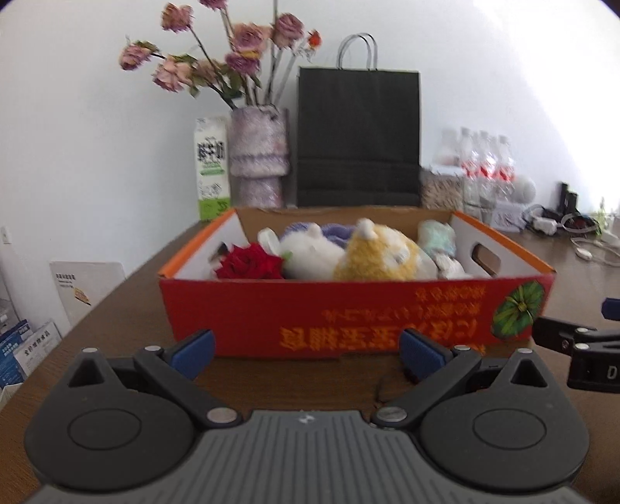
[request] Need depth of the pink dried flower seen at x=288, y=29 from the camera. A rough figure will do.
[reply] Somewhere near 40 cm.
